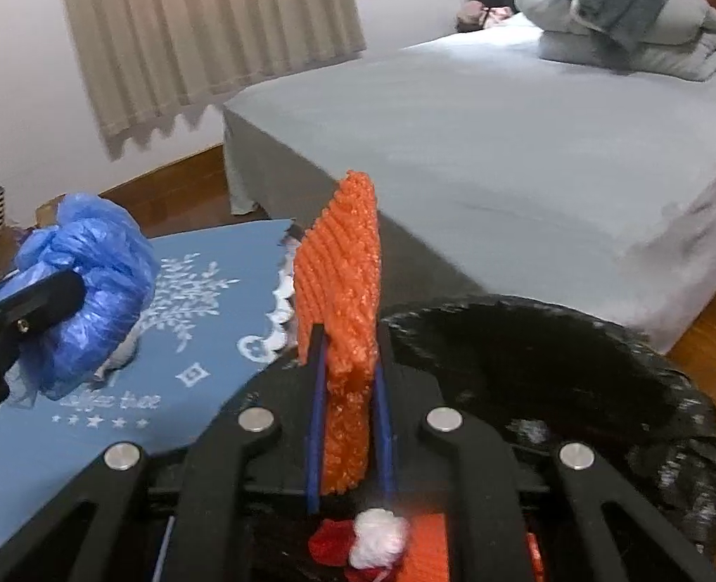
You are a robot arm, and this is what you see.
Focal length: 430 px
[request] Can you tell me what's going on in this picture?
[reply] A gripper holds a piece of orange foam netting over a container lined with a black bag, with a bed and a curtain in the background.
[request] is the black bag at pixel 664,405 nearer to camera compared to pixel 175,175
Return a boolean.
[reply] True
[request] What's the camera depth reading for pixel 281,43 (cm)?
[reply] The distance between the lens and pixel 281,43 is 197 centimeters.
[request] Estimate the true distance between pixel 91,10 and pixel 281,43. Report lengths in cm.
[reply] The straight-line distance between pixel 91,10 and pixel 281,43 is 104 centimeters.
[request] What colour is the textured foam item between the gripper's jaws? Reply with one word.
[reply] Orange
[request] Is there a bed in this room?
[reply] Yes, there is.
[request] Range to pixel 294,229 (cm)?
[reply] Along the camera's viewing axis, pixel 294,229 is 55 centimeters out.
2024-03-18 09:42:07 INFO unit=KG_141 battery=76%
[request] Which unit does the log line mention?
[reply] KG_141
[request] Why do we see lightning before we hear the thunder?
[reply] Light travels much faster than sound, so the flash reaches us first.
